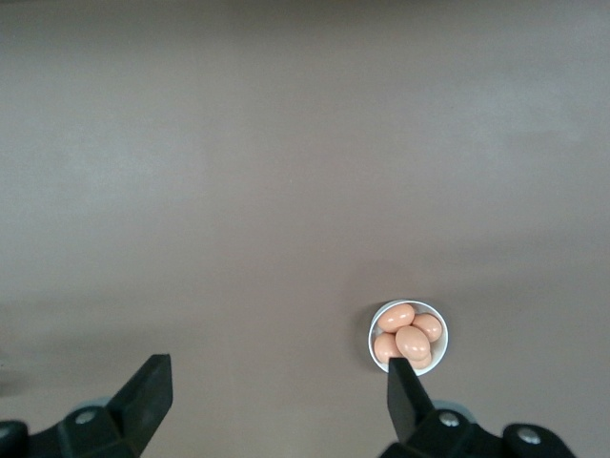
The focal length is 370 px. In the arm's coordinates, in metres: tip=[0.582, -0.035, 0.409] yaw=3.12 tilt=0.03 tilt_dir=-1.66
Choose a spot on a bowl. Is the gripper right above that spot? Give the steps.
Bowl: at (373, 334)
Where the gripper would land: (297, 246)
Offset right in the image ≈ 0.115 m
Offset up in the image ≈ -0.139 m
Image right, in the arm's axes = (cos(yaw), sin(yaw)) = (cos(3.12), sin(3.12)) = (-1.000, 0.022)
Image up, in the arm's axes = (-sin(yaw), cos(yaw)) = (-0.022, -1.000)
Move = offset right × image right + offset up × image up = 0.115 × (-1.000, 0.022) + (-0.139) × (-0.022, -1.000) = (-0.112, 0.142) m
Target = tip + move = (0.582, -0.035) + (-0.112, 0.142) = (0.470, 0.107) m
Length of the move = √((-0.112)² + 0.142²) = 0.181 m
Lined up (within 0.02 m)? 0.181 ≥ 0.02, so no
